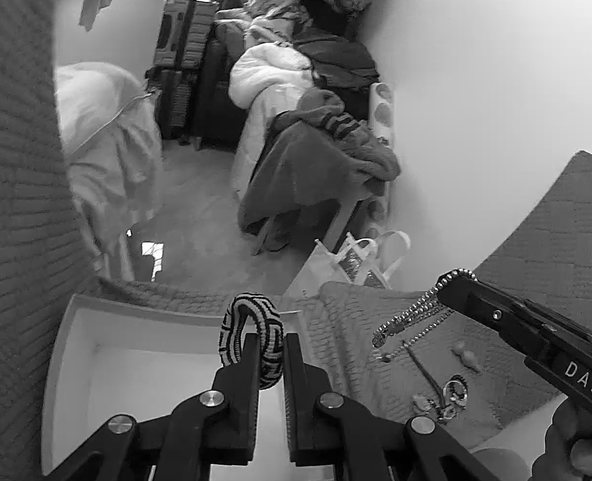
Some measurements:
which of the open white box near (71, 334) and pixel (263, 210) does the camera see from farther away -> pixel (263, 210)
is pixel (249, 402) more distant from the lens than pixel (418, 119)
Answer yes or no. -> No
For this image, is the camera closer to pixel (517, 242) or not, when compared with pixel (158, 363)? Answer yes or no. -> No
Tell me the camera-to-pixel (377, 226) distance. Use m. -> 1.018
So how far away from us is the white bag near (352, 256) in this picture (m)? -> 0.873
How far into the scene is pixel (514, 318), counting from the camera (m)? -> 0.107
